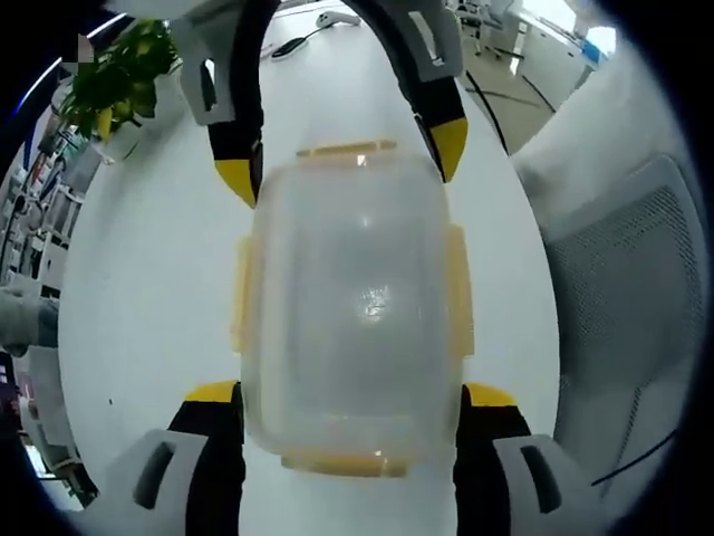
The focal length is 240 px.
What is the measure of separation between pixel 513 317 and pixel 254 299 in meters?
0.192

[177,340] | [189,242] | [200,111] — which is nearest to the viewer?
[200,111]

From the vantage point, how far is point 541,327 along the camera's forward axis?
0.151 metres

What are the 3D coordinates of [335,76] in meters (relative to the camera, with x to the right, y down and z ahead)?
(-0.029, -0.310, 0.269)

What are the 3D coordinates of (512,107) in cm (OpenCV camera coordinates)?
(124.2, -131.4, 116.4)

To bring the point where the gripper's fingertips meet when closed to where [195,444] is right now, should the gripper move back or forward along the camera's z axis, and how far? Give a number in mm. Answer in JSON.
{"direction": "back", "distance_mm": 80}

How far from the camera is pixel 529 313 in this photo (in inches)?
6.16

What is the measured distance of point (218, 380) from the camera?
6.91 inches

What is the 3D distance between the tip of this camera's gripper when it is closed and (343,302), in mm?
37

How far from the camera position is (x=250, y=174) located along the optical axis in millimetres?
107

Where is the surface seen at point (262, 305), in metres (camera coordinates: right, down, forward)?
(-0.054, 0.017, 0.131)

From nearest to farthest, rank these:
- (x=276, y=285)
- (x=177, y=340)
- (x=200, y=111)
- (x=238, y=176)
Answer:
(x=200, y=111) → (x=238, y=176) → (x=276, y=285) → (x=177, y=340)

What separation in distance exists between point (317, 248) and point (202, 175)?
23.9cm

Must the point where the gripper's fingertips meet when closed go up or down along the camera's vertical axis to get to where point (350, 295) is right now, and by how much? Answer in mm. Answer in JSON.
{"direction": "up", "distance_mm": 40}

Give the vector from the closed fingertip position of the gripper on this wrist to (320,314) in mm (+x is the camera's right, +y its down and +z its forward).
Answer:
(-16, -29, 5)

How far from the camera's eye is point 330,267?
0.135 meters

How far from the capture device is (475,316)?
163 millimetres

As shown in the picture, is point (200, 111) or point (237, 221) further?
point (237, 221)

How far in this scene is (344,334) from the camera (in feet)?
0.408

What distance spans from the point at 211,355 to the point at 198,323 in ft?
0.117

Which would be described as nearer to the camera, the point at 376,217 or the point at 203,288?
the point at 376,217

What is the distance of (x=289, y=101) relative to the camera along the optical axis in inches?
10.33

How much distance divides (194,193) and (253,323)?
0.738 feet

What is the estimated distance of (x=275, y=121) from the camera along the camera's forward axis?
0.826 ft

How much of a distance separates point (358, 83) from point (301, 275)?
30.4 cm

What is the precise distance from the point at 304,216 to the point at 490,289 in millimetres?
150

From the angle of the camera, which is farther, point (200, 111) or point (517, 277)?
point (517, 277)
